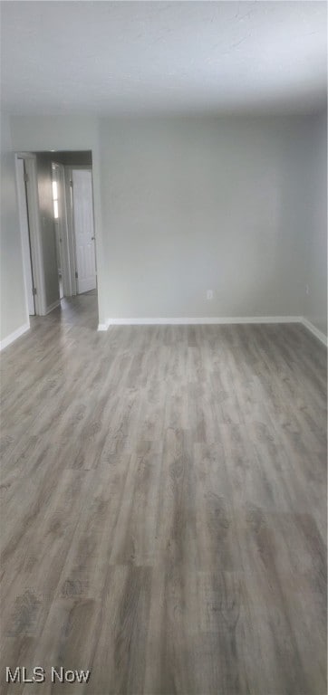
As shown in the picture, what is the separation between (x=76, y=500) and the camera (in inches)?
105

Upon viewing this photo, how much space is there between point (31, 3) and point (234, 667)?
3034mm

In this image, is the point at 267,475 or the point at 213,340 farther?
the point at 213,340

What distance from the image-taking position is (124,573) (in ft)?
6.98

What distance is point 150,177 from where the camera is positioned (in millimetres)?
6074

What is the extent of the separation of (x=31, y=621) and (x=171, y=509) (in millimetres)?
885

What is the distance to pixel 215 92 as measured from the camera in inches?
178

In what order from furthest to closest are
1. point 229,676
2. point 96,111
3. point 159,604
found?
point 96,111
point 159,604
point 229,676

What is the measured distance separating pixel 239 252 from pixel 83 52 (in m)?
3.40

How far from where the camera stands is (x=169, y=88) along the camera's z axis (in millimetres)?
4316

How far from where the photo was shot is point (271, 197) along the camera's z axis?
6094mm

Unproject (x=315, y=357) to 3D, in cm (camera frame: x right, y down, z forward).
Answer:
(152, 10, 505)

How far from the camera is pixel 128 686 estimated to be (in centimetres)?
164

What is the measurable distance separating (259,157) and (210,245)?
1174mm

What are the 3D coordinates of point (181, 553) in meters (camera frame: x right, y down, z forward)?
(0.08, 0.92, 2.24)

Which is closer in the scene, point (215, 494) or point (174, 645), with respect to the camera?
point (174, 645)

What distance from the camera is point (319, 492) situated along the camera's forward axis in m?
2.71

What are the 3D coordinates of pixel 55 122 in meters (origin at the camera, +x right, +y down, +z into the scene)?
(-1.20, -2.50, 5.61)

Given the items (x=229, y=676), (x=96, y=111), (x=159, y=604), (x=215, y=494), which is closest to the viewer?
(x=229, y=676)

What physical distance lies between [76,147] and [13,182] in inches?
32.5

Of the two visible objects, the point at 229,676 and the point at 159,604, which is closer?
the point at 229,676

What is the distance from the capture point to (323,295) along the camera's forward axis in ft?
18.2

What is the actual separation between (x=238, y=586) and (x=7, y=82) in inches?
159
